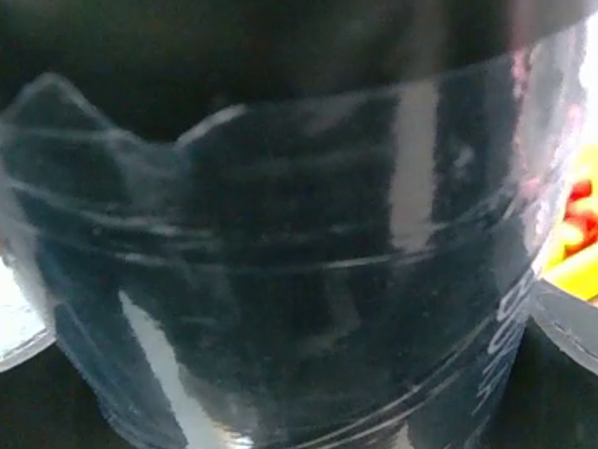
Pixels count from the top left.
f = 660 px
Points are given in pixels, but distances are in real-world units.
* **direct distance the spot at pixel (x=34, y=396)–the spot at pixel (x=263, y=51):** 53 mm
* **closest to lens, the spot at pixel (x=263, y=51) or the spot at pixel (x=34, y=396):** the spot at pixel (x=263, y=51)
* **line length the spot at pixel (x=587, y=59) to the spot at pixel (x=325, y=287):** 32 mm
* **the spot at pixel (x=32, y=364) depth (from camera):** 79 mm
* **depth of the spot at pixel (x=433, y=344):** 74 mm
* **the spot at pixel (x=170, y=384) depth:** 75 mm
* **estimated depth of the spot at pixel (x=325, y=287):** 63 mm
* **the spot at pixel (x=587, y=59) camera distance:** 58 mm
